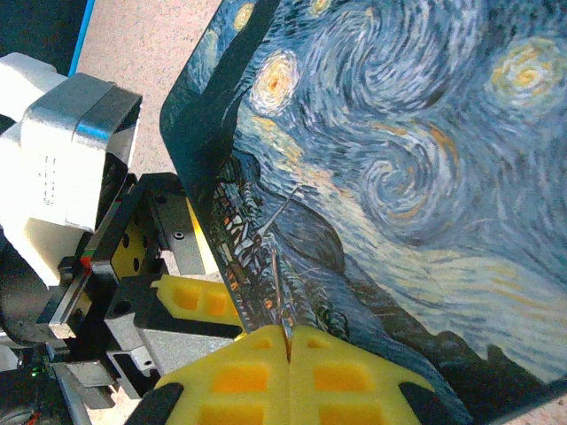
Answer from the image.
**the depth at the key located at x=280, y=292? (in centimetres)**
about 11 centimeters

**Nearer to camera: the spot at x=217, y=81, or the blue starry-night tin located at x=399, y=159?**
the blue starry-night tin located at x=399, y=159

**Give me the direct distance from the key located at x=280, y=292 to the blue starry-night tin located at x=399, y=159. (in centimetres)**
about 5 centimeters

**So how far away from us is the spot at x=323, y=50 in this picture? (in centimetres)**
about 11 centimeters

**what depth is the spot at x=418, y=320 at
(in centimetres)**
about 8 centimeters

